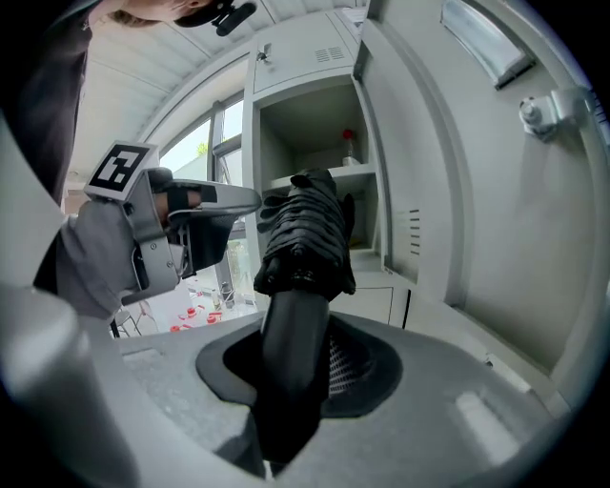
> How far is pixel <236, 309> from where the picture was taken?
1095 millimetres.
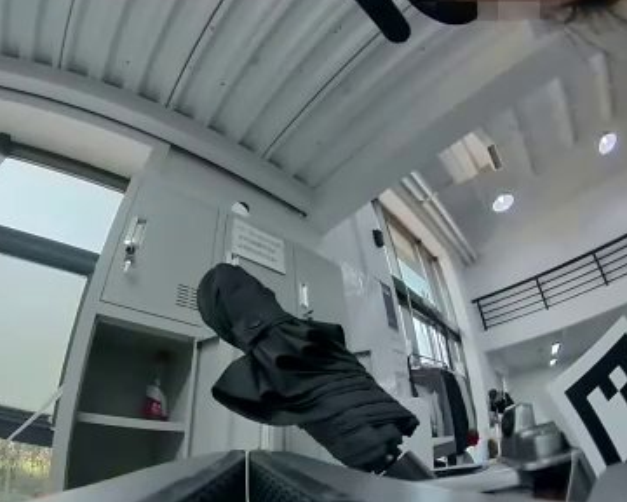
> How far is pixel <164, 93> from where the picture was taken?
1422 millimetres.
